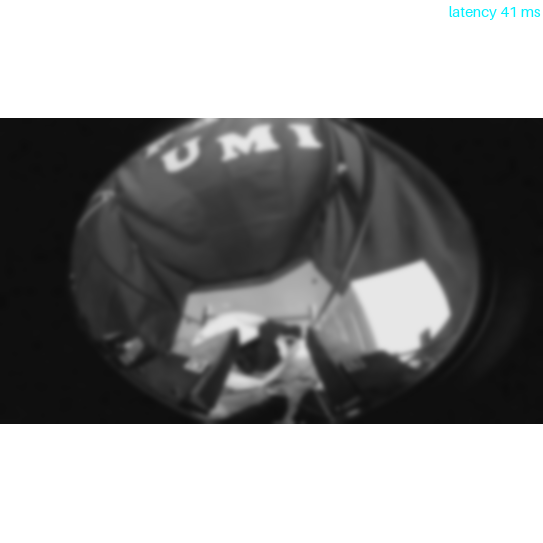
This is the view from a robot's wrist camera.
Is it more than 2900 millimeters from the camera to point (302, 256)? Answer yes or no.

No

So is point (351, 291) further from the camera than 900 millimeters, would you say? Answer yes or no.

No

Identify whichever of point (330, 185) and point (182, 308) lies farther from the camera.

Point (182, 308)

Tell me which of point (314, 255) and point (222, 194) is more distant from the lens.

Point (314, 255)

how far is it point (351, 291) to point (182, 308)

1393 millimeters

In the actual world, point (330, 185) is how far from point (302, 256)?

809 millimeters

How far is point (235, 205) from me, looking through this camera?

781 millimeters

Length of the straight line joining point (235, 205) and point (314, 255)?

848 millimeters

